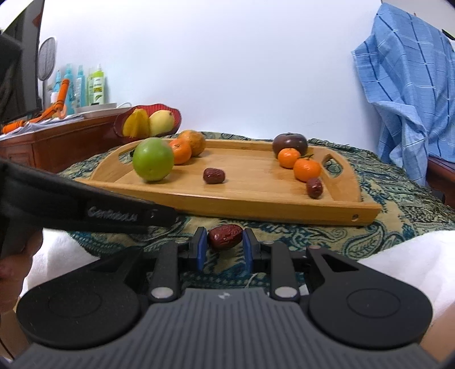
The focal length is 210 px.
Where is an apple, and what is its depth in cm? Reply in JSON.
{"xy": [153, 155], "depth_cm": 25.7}
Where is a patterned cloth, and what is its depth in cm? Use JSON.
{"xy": [406, 199], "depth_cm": 25.0}
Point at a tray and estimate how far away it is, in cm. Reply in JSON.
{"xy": [272, 201], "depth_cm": 19.9}
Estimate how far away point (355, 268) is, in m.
0.065
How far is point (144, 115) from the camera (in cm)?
54.2
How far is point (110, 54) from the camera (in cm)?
75.7
